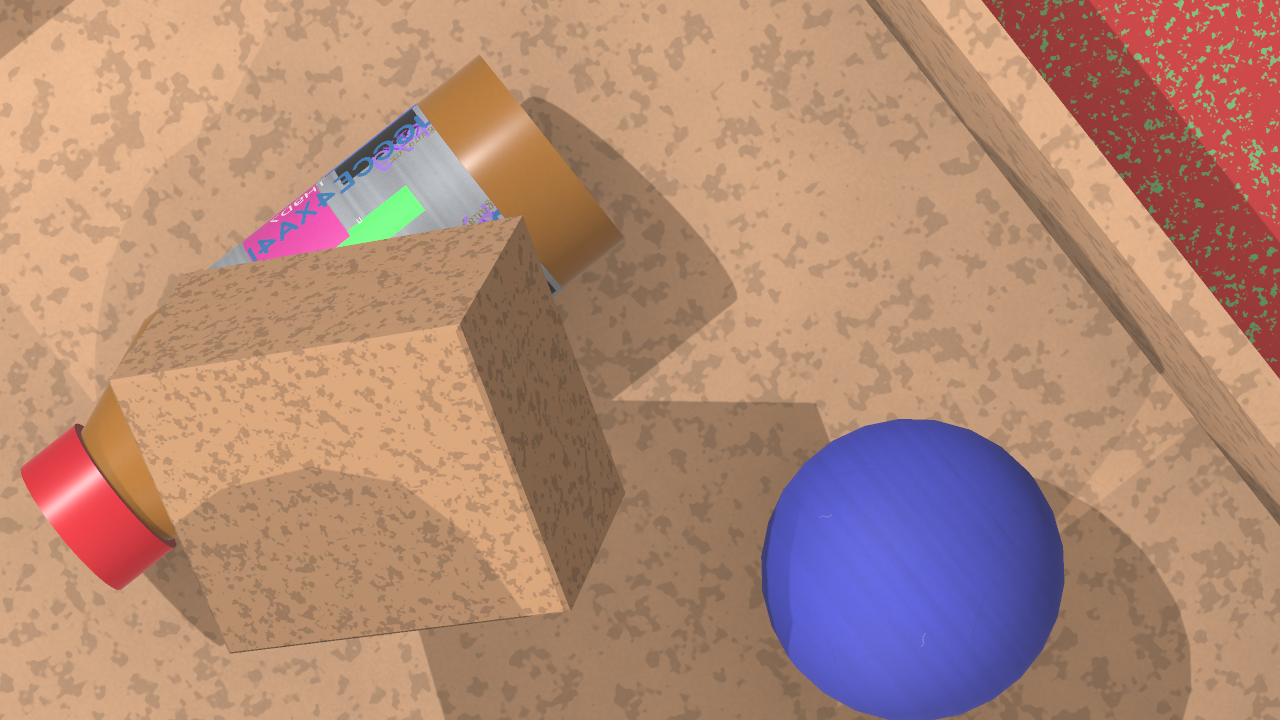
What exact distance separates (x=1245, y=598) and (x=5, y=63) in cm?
26.5

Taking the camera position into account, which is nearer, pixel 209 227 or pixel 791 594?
pixel 791 594

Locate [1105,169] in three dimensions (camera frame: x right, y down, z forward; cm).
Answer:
(8.1, -3.3, 58.1)

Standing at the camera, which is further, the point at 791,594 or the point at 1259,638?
the point at 1259,638

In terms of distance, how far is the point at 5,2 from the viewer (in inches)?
25.70

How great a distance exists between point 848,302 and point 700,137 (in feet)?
0.14

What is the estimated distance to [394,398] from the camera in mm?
555

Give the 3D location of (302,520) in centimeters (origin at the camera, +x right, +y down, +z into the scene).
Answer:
(-5.8, 2.8, 57.3)

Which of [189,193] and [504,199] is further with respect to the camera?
[189,193]

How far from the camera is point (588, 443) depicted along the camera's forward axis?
1.927 ft

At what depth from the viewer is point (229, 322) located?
574 millimetres

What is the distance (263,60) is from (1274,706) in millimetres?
235

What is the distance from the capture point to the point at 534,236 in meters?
0.61

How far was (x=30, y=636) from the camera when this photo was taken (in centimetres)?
65.5

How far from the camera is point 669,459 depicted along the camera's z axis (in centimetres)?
65.5

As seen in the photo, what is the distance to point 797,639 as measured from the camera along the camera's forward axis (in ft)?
2.01

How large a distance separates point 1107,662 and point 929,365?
0.07 m

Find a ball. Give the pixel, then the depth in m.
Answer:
(912, 570), 0.599 m
